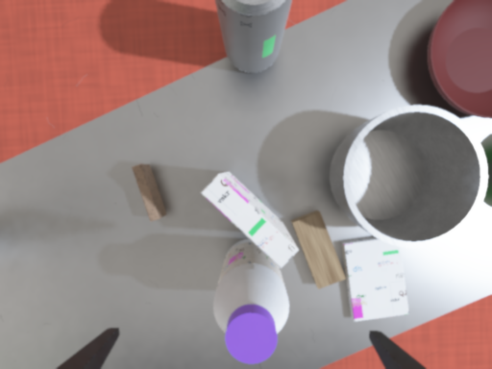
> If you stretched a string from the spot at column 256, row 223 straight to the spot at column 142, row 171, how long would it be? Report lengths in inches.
5.5 inches
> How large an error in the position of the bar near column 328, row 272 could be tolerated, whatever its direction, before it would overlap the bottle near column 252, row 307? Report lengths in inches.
1.0 inches
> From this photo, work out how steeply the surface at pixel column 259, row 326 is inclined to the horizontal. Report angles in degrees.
0 deg
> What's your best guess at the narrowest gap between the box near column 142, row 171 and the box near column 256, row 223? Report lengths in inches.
2.3 inches
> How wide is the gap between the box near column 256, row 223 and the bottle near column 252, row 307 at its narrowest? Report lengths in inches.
0.4 inches
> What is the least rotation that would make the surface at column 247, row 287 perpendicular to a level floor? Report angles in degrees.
25 deg
